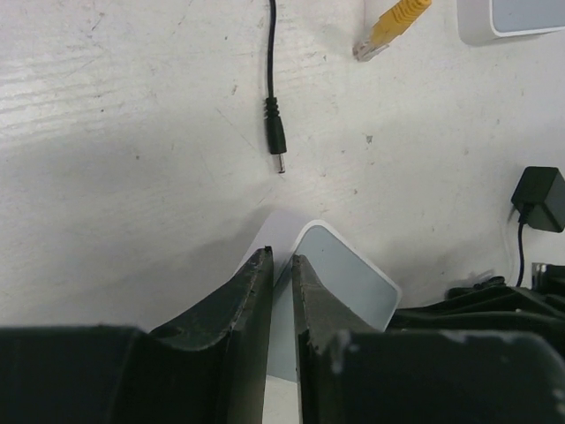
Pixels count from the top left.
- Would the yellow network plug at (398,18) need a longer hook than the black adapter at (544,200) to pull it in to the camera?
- no
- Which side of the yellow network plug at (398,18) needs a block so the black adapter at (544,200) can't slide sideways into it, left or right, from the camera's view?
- right
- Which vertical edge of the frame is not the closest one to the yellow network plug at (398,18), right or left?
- left
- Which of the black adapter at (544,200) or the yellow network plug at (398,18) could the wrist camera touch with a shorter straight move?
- the yellow network plug
